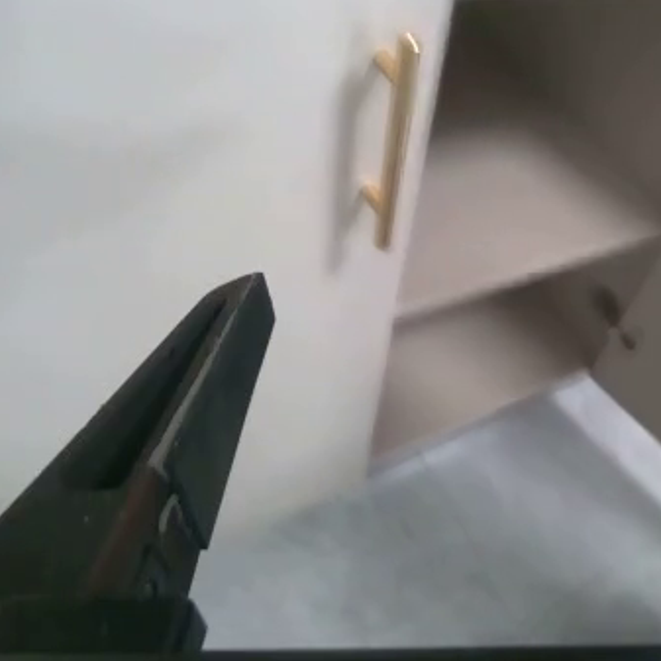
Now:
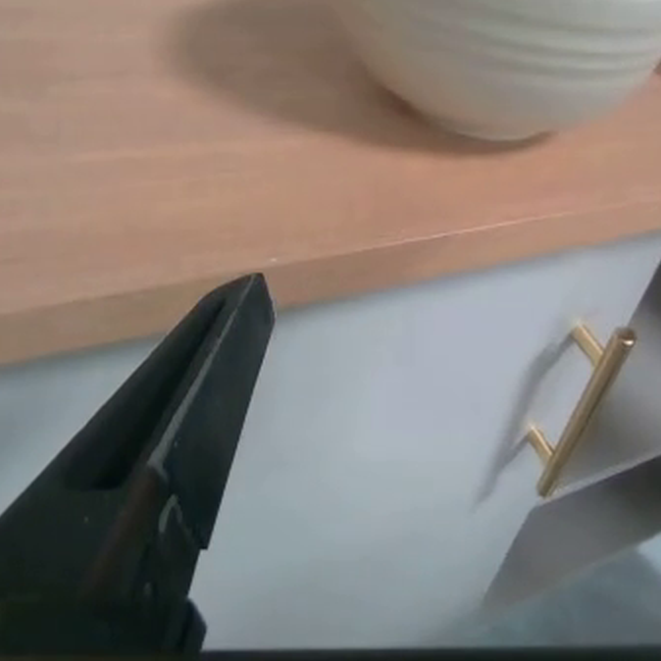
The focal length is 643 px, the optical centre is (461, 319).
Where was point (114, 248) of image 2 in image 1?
out of view
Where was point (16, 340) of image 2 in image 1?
out of view
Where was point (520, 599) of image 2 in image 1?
[427, 430]
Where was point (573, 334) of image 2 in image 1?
[377, 59]
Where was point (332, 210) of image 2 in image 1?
out of view
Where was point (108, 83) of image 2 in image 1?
out of view
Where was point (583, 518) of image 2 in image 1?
[493, 363]
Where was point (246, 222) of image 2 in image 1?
out of view
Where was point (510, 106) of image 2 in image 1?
out of view
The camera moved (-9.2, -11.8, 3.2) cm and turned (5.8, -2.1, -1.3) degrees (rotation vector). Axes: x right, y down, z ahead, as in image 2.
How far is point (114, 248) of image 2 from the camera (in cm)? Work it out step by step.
Same point in image 1: out of view, so can't triangulate
Estimated depth ≈ 15.8 cm
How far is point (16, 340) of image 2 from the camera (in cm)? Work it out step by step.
Same point in image 1: out of view, so can't triangulate
Estimated depth ≈ 14.5 cm
